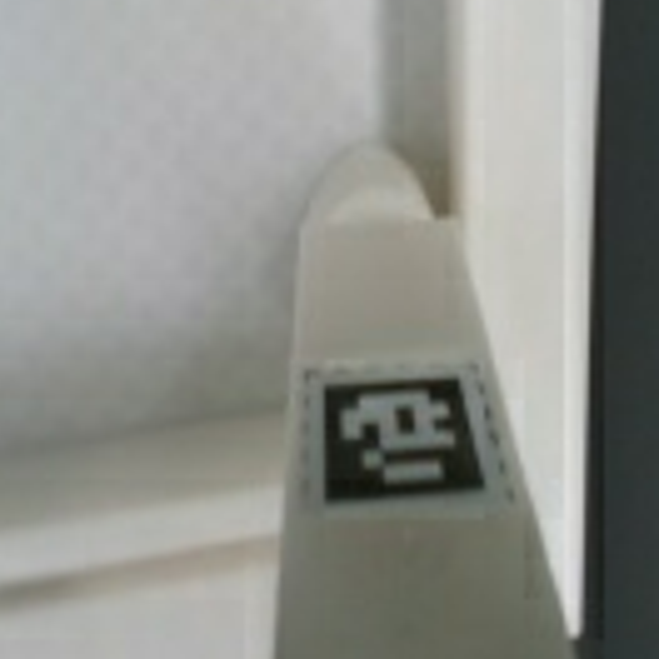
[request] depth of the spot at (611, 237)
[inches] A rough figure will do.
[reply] 8
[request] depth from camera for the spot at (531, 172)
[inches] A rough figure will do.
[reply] 6
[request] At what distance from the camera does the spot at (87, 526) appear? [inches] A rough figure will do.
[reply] 7
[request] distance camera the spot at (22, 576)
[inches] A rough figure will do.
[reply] 7
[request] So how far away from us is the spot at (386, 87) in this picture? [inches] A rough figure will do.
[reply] 7
